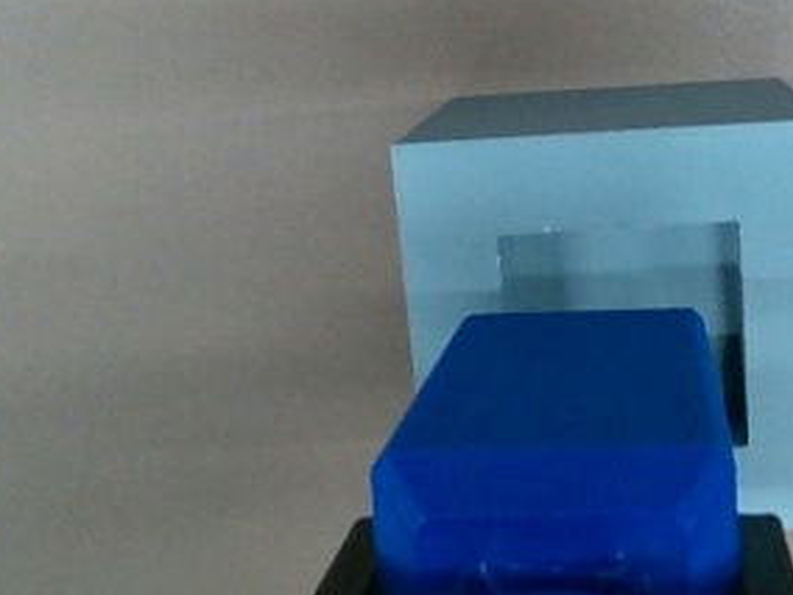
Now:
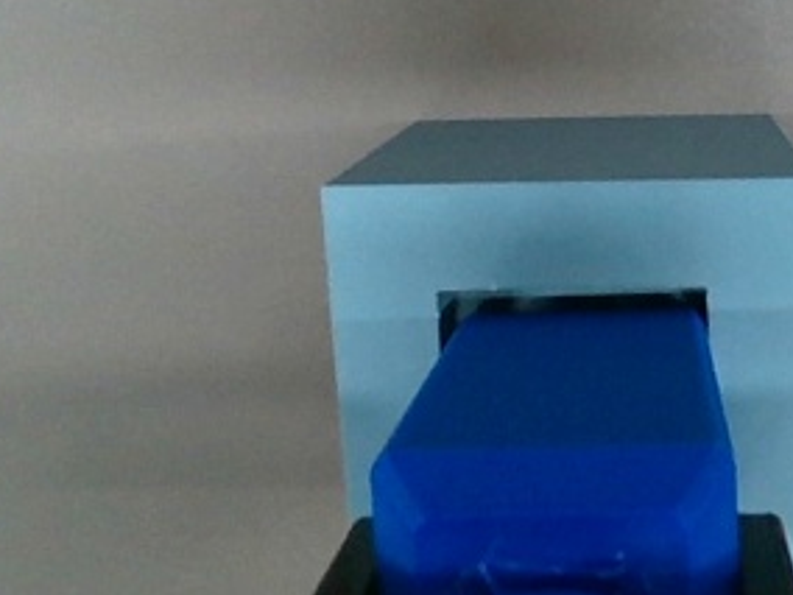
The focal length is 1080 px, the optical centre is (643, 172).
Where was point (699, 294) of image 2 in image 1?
[733, 233]
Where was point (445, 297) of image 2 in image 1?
[506, 240]
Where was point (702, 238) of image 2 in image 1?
[736, 181]
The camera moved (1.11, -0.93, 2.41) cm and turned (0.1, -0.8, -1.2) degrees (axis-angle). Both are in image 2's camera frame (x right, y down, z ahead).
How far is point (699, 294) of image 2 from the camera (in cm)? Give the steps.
In image 1: (733, 233)
Lens distortion: small
With the camera's turn undone = (733, 233) rotated by (-0.1, 0.8, 1.2) degrees = (747, 237)
Disparity in y = 237 − 294 = -57 px
Pixels from centre = 237 − 172 = 65 px
Depth = (focal length × move down − pixels from centre × move ahead) ÷ disparity = (1080 × (-0.93) − 65 × 2.41) ÷ (-57) = (-1004.4 − 156.65) ÷ (-57) = -1161.05 ÷ (-57) = 20.4 cm
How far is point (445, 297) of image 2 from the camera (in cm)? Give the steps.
In image 1: (506, 240)
Lens distortion: small
With the camera's turn undone = (506, 240) rotated by (-0.1, 0.8, 1.2) degrees = (520, 239)
Disparity in x = 520 − 445 = 75 px
Pixels from centre = 520 − 643 = -123 px
Depth = (focal length × move right − pixels from centre × move ahead) ÷ disparity = (1080 × 1.11 − (-123) × 2.41) ÷ 75 = (1198.8 − (-296.43)) ÷ 75 = 1495.23 ÷ 75 = 19.9 cm
